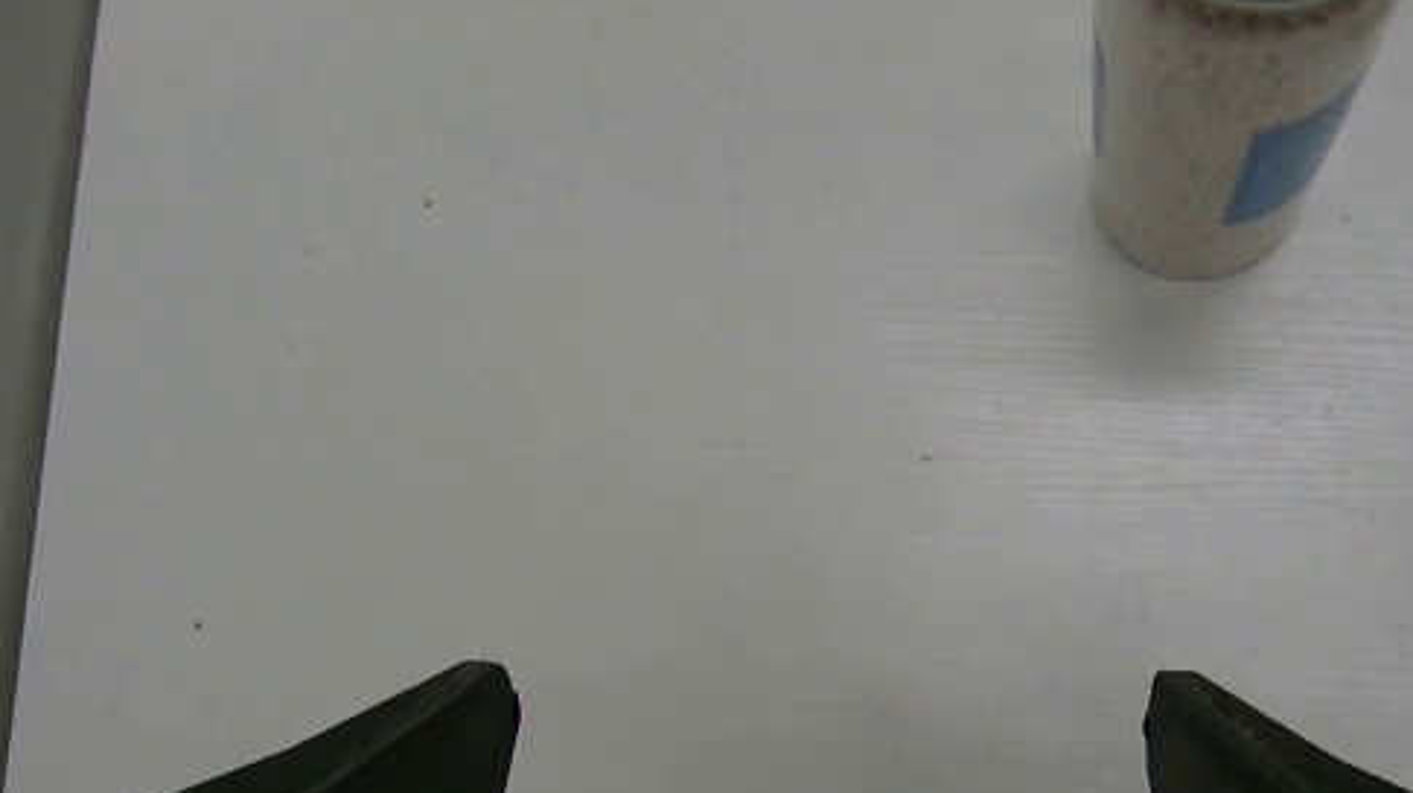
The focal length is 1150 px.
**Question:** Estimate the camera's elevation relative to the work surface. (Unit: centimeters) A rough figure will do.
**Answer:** It's 32 centimeters up.

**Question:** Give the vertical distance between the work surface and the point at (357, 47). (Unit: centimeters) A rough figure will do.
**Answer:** Its height is 0 centimeters.

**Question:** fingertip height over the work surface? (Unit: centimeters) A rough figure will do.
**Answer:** The tips are 18 centimeters up.

